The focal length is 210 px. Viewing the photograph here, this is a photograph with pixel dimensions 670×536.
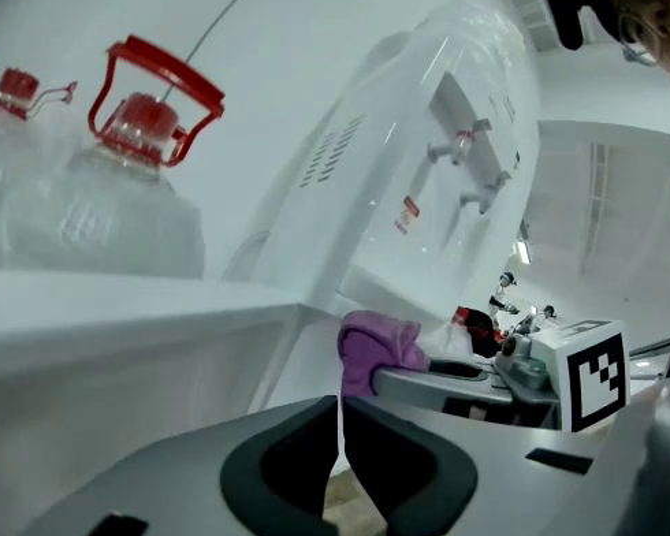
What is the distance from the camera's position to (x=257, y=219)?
0.397m

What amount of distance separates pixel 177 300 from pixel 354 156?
233 mm

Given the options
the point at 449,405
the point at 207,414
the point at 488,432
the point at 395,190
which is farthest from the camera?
the point at 395,190

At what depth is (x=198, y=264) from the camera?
0.330 m

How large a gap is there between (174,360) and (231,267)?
0.290m

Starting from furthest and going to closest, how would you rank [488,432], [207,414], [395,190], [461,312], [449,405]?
[461,312]
[395,190]
[207,414]
[449,405]
[488,432]

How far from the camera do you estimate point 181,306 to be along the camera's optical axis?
0.279 ft

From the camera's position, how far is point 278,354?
0.658 ft

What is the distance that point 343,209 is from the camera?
206 millimetres

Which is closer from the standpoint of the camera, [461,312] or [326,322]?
[326,322]

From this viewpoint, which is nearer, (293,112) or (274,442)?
(274,442)

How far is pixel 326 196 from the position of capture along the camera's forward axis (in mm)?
253

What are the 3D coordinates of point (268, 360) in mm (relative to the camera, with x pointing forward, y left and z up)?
(191, 68, -93)

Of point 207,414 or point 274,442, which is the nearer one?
point 274,442

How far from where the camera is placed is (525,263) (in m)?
4.241

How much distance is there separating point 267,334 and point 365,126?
0.279 metres

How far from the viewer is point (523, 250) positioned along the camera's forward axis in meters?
4.003

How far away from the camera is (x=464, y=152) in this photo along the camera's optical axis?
217 mm

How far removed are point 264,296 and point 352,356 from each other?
0.089m

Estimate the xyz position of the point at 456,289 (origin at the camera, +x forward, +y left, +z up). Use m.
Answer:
(0.344, -0.221, -0.034)

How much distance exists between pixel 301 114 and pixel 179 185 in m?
0.274

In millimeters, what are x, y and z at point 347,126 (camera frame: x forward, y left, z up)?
(302, -20, 227)

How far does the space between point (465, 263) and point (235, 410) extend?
42.2 centimetres
